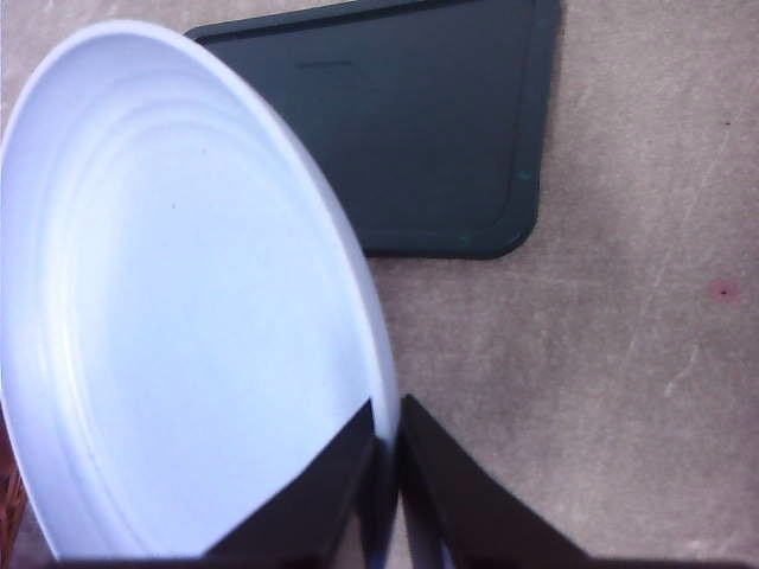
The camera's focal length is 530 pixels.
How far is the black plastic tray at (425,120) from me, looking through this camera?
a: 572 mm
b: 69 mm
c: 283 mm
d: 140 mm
c: 283 mm
